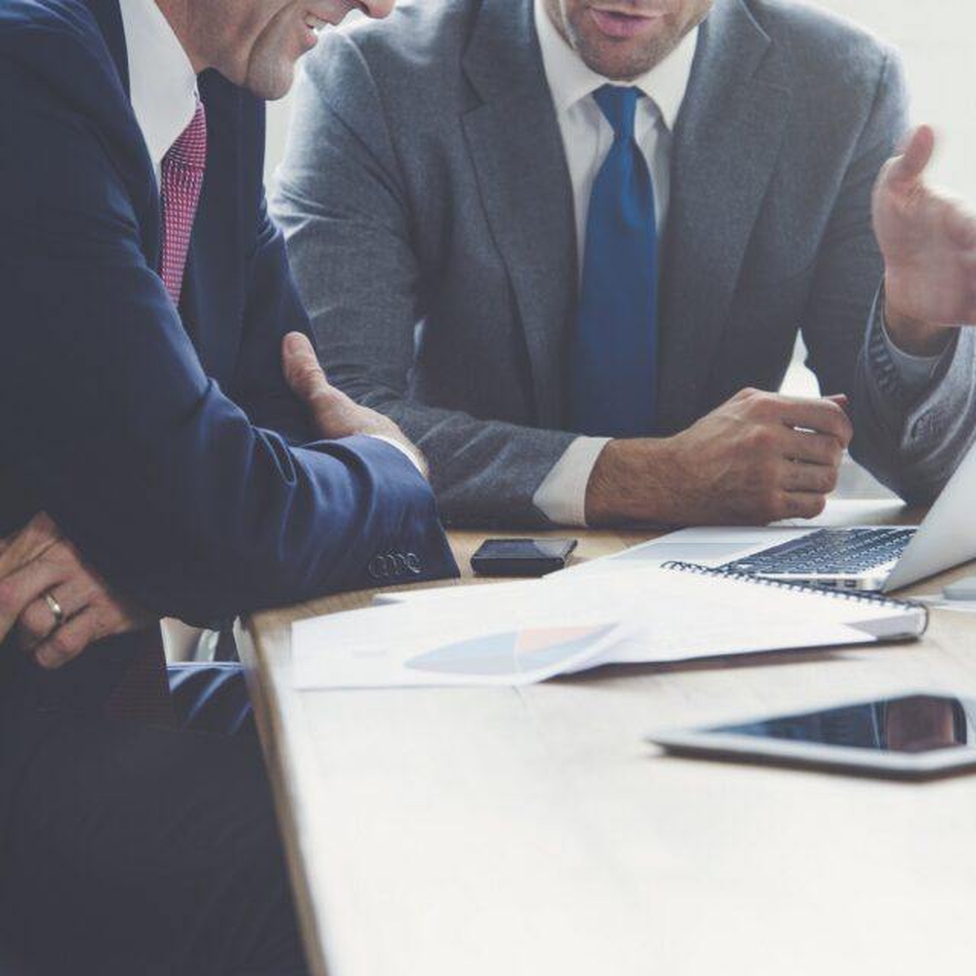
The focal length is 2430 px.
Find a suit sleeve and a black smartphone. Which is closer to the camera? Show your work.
Suit sleeve: at (386, 292), depth ≈ 225.5 cm
Black smartphone: at (522, 557), depth ≈ 178.2 cm
Depths: 178.2 < 225.5
Closer: black smartphone
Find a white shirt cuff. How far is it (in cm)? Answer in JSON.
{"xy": [569, 482], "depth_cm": 201.8}
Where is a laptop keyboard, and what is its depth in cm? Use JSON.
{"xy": [828, 554], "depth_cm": 178.9}
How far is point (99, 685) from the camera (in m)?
1.73
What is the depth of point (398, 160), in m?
2.32
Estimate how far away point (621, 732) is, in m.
1.33
